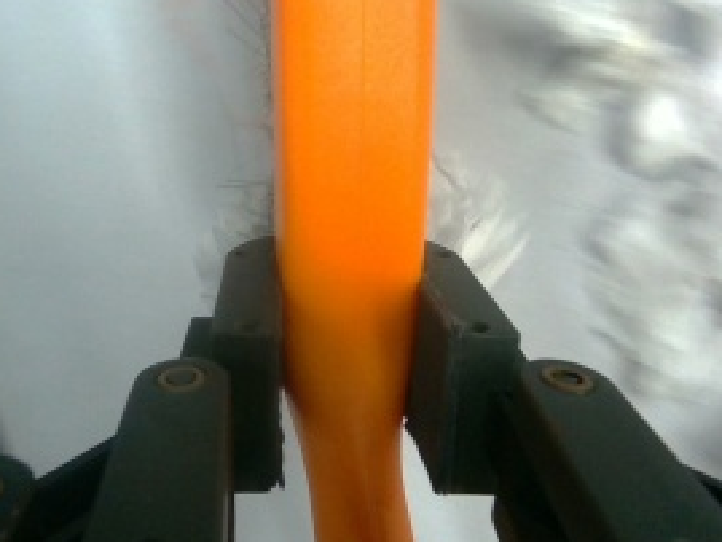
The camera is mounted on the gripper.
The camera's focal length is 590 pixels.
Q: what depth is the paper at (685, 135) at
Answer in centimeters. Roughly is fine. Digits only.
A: 17
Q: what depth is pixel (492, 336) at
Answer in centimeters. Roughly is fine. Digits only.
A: 8
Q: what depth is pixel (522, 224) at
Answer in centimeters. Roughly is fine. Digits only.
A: 16
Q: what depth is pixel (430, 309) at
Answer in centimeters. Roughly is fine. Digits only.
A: 9
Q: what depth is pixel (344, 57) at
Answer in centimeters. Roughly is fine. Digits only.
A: 8
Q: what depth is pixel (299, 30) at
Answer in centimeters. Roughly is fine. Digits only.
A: 8
